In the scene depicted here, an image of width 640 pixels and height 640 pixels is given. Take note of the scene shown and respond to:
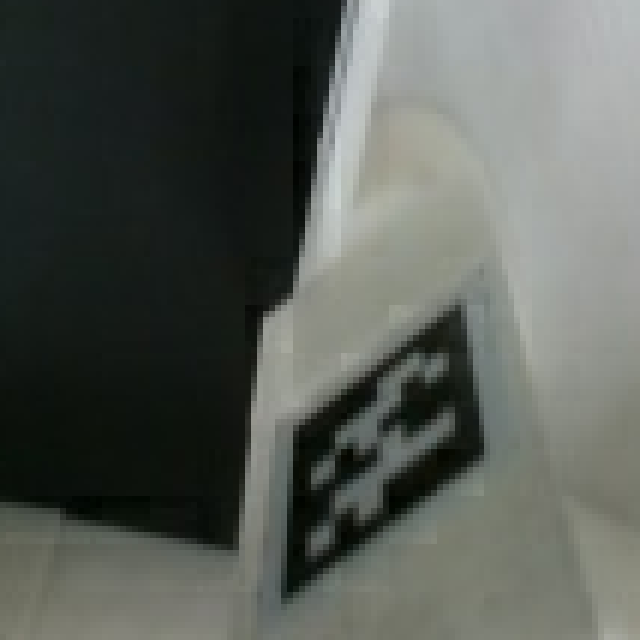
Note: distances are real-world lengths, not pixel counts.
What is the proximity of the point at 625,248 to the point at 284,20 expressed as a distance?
0.195ft

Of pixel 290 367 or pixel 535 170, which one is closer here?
pixel 290 367

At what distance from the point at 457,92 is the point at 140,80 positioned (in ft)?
0.17

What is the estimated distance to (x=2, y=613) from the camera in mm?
149

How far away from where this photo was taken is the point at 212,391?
0.530 ft

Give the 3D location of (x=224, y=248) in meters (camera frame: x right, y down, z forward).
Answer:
(-0.016, -0.007, 0.156)

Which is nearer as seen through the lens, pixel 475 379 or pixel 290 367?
pixel 475 379

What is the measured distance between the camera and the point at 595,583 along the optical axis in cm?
15.0

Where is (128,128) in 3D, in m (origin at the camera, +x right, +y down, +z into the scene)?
(-0.031, -0.017, 0.152)

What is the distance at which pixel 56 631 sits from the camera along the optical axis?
149 millimetres

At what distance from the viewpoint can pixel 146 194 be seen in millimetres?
155

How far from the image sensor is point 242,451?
0.536ft

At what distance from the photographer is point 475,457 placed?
0.277 ft

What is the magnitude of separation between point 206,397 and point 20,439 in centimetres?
3.2

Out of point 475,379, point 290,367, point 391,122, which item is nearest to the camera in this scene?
point 475,379

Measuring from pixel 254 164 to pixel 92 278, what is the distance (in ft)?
0.10

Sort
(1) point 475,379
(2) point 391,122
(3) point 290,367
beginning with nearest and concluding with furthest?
1. (1) point 475,379
2. (3) point 290,367
3. (2) point 391,122

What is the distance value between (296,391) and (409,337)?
0.57 inches

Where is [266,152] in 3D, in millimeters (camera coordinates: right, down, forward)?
(-9, -15, 153)

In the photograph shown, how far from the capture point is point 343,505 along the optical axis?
91 millimetres

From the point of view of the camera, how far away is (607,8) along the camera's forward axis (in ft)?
0.48

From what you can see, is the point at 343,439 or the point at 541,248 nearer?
the point at 343,439

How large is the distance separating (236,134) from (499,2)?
0.143ft
